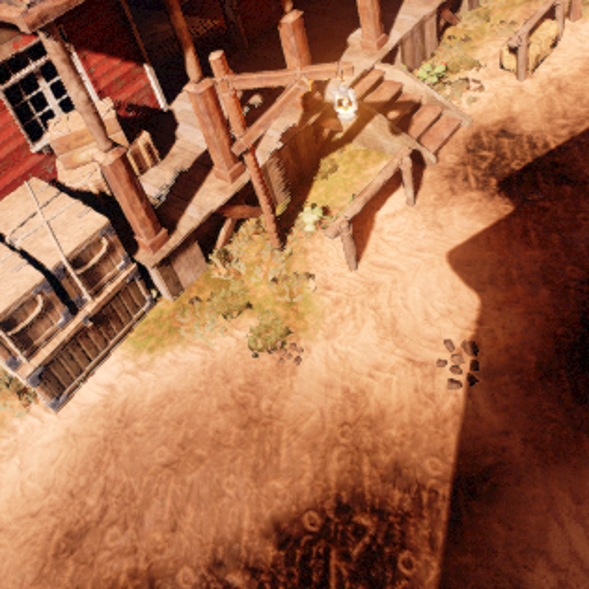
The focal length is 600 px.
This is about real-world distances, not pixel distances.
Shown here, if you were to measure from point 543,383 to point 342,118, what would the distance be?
373 centimetres

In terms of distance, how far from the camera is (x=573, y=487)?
6480 millimetres

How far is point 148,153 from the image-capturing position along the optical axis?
366 inches

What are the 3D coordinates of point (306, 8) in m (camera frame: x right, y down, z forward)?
(0.27, -6.22, 12.13)

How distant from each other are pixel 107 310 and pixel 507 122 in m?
7.15

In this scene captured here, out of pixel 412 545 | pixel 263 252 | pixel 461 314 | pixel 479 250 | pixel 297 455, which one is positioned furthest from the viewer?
pixel 263 252

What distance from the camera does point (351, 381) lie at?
7.60 metres

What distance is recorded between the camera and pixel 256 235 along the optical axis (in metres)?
9.44

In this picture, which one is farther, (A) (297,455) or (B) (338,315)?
(B) (338,315)

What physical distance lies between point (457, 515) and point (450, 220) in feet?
13.4

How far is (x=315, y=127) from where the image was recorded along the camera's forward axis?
10.2 metres

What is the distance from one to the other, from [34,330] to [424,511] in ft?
16.2

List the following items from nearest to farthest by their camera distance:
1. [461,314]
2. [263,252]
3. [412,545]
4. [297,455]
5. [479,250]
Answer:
[412,545] < [297,455] < [461,314] < [479,250] < [263,252]

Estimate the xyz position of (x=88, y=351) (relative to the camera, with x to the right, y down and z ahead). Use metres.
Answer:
(-2.85, 0.73, 8.22)

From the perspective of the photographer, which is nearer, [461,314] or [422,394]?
[422,394]

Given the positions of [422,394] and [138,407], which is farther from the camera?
[138,407]

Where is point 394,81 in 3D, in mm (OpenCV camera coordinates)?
(1763, -3832, 10311)

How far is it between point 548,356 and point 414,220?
270 cm

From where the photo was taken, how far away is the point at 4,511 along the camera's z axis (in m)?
7.40

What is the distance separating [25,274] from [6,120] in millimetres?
2893

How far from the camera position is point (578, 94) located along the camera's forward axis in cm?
1012

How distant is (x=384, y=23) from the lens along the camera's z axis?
11023 millimetres

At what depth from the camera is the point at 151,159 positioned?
940cm
